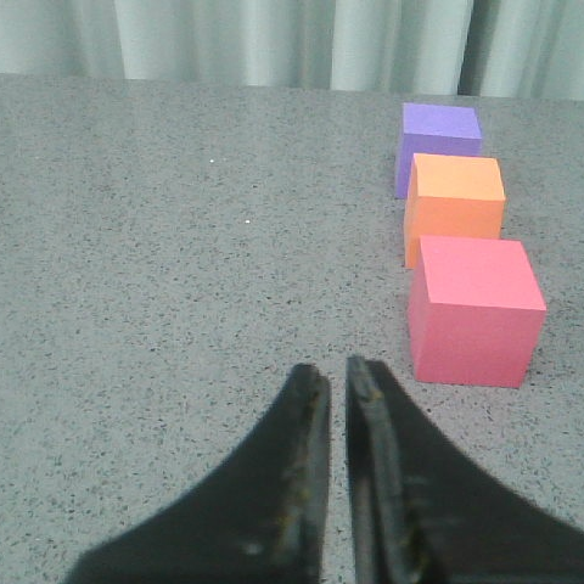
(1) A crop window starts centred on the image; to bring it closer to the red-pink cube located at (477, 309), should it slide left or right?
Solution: Right
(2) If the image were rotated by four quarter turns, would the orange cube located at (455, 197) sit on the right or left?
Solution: Right
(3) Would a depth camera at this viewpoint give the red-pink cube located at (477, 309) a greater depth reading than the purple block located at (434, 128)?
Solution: No
